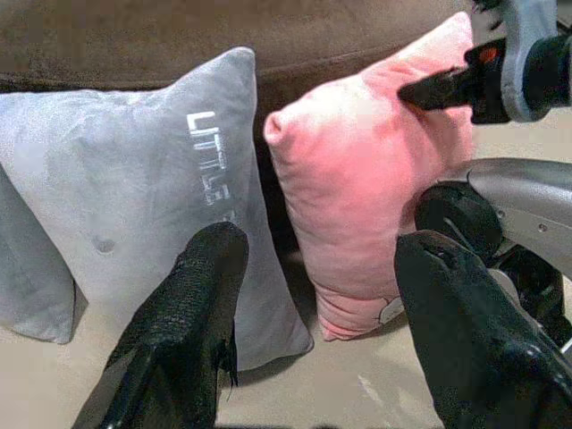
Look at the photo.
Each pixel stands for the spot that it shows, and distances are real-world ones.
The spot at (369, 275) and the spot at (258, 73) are 26.8 cm apart.
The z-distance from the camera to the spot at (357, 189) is 37.0 cm.
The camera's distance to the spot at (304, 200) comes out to 38.7 cm.
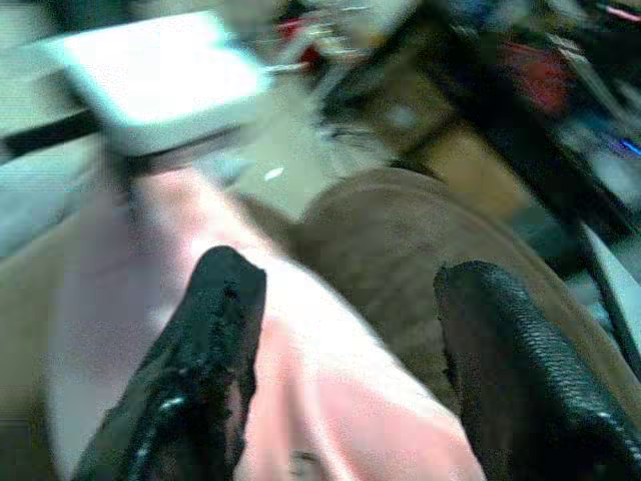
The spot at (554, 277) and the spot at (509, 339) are 62.9 cm apart.
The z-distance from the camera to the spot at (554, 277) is 60.9 cm.
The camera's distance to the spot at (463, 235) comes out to 63.3 cm.
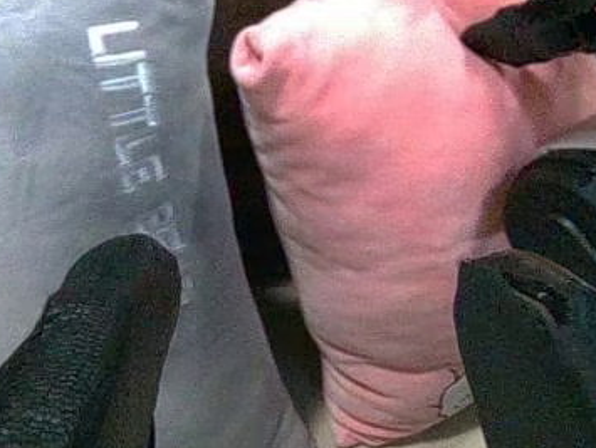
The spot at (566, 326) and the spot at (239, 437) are 42.9 cm apart.
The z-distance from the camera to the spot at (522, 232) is 39.9 cm.
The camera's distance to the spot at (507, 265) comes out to 9.2 cm.
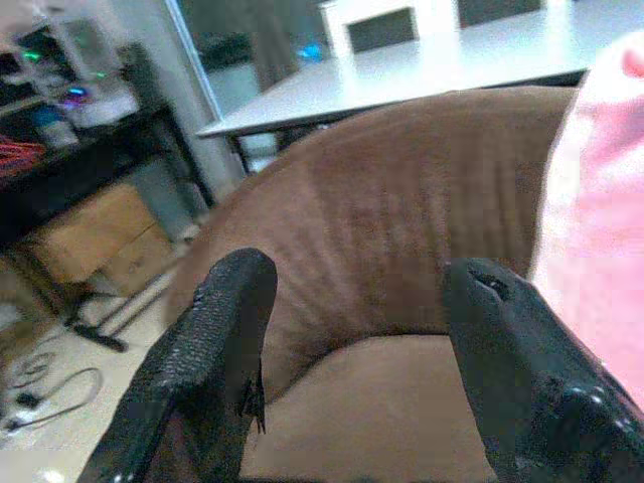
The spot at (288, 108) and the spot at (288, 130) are 9.9 cm apart.
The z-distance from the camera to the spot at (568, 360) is 6.2 cm.
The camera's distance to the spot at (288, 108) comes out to 99.8 cm.
